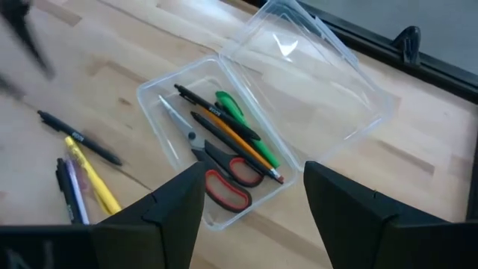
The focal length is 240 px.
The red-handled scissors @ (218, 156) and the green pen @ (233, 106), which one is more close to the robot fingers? The red-handled scissors
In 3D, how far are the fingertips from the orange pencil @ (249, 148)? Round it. 21 centimeters
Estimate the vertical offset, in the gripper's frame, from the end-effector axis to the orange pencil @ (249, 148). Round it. Down: 7 centimeters
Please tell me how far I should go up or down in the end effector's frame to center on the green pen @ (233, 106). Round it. Down: 3 centimeters
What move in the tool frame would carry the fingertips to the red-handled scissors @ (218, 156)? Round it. Left: 4 centimeters, down: 8 centimeters, forward: 19 centimeters
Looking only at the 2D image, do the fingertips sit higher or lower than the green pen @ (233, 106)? Lower
